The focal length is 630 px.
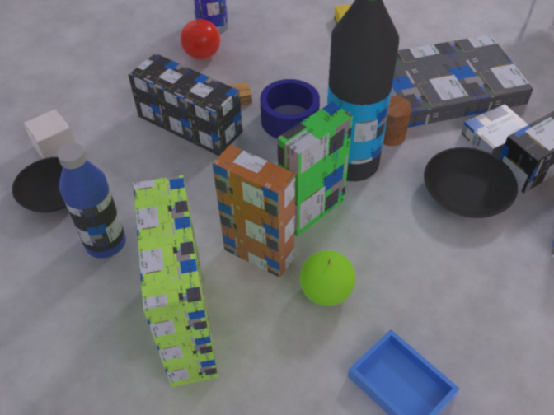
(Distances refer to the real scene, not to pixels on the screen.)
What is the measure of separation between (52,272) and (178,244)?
29.1 cm

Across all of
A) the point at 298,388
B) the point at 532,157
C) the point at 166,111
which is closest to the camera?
the point at 298,388

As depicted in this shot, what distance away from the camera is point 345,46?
784mm

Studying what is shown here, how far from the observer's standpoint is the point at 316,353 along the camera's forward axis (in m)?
0.78

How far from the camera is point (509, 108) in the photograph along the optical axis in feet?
3.34

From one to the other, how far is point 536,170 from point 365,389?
41.7 centimetres

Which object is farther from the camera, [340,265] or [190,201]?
[190,201]

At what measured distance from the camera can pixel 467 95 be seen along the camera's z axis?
1030 mm

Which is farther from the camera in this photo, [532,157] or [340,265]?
[532,157]

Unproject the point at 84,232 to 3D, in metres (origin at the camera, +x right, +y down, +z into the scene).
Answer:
(-0.250, 0.033, 0.836)

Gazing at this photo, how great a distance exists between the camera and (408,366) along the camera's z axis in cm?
76.6

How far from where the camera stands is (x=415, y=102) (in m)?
1.02

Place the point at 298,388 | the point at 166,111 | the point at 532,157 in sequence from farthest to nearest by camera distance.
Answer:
the point at 166,111
the point at 532,157
the point at 298,388

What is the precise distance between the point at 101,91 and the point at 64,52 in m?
0.14

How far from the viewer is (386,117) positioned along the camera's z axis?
0.89m

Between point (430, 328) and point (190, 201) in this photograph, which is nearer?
point (430, 328)

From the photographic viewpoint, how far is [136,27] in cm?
121.0

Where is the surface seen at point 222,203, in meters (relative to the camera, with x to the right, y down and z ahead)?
(-0.069, -0.005, 0.799)

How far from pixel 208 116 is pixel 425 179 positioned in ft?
1.10

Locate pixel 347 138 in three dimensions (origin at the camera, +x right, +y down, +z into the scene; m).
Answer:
(0.093, -0.091, 0.829)

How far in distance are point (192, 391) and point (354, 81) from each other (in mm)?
435

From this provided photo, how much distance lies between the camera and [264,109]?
0.99m

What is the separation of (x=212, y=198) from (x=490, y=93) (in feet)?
1.62
